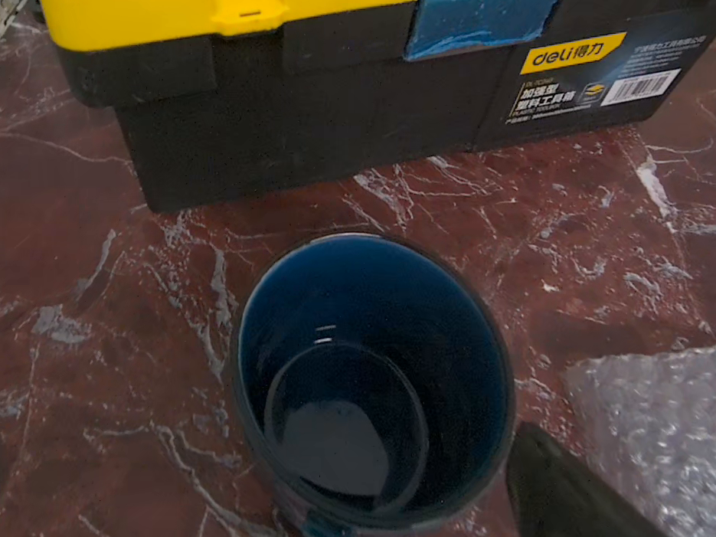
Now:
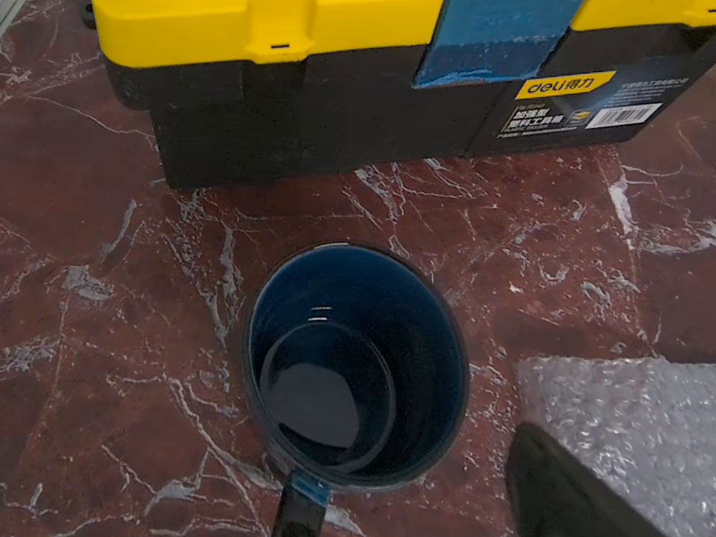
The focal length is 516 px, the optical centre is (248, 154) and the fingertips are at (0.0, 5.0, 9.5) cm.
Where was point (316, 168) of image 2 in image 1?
[311, 177]
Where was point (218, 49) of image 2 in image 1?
[180, 21]
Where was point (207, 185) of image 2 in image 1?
[193, 205]
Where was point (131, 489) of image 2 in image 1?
out of view
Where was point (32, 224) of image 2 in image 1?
[0, 265]
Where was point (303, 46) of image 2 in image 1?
[276, 12]
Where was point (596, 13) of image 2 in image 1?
out of view
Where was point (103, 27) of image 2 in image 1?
[50, 6]
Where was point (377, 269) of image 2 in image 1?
[386, 259]
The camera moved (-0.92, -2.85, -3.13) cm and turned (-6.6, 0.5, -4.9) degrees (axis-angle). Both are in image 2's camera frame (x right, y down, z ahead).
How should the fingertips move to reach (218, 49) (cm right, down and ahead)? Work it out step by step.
Same point in image 1: (180, 21)
Lens distortion: small
With the camera's turn undone = (180, 21) rotated by (6.6, -0.5, 4.9) degrees = (187, -51)
Shift in y = -51 - 49 = -100 px
Pixels from centre = -51 - 154 = -205 px
Depth = (focal length * move down - pixels from centre * move ahead) / shift = (516 * (-2.85) - (-205) * (-3.13)) / (-100) = (-1470.6 - 641.65) / (-100) = -2112.25 / (-100) = 21.1 cm
Right of the camera: about -1.2 cm
Down from the camera: about -4.0 cm
Offset = (right, down, depth) - fingertips = (-1.2, -4.0, 21.1) - (0.0, 5.0, 9.5) = (-1.2, -9.0, 11.6) cm
Between the fingers? no
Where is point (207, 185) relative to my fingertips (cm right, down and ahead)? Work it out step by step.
Same point in image 1: (193, 205)
Lens distortion: small
With the camera's turn undone = (193, 205) rotated by (6.6, -0.5, 4.9) degrees = (187, 140)
Shift in y = 140 - 185 = -45 px
Pixels from centre = 140 - 154 = -14 px
Depth = (focal length * move down - pixels from centre * move ahead) / shift = (516 * (-2.85) - (-14) * (-3.13)) / (-45) = (-1470.6 - 43.82) / (-45) = -1514.42 / (-45) = 33.7 cm
Right of the camera: about -2.6 cm
Down from the camera: about 1.8 cm
Offset = (right, down, depth) - fingertips = (-2.6, 1.8, 33.7) - (0.0, 5.0, 9.5) = (-2.6, -3.2, 24.2) cm
Between the fingers? no
